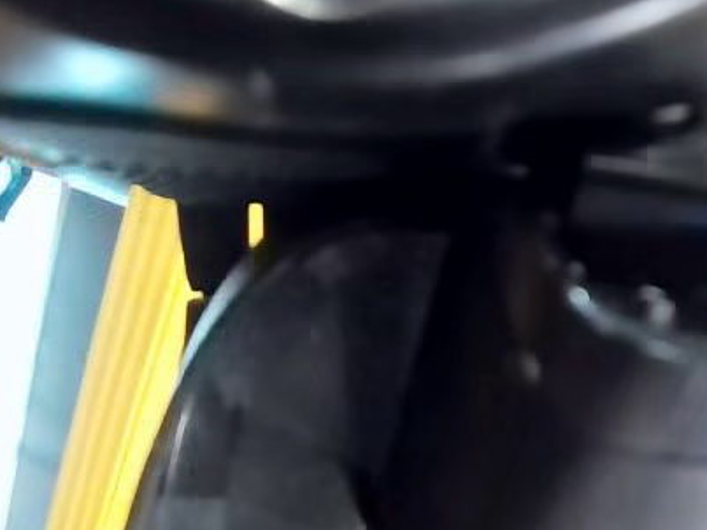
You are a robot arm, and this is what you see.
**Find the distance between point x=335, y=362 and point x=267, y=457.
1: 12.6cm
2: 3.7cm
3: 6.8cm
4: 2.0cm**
4

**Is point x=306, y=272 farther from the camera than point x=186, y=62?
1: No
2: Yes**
2

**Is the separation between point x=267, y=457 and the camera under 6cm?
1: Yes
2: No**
2

